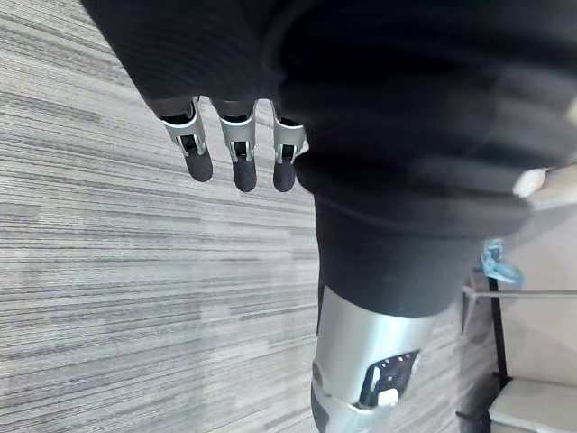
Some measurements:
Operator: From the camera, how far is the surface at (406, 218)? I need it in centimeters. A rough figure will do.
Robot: 6 cm
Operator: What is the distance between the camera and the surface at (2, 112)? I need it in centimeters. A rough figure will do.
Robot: 42 cm
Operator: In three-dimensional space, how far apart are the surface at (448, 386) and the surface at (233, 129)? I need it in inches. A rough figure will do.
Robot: 65 in
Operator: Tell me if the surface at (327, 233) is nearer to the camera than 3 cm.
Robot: no
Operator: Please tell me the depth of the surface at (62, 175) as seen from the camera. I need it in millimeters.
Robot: 465 mm
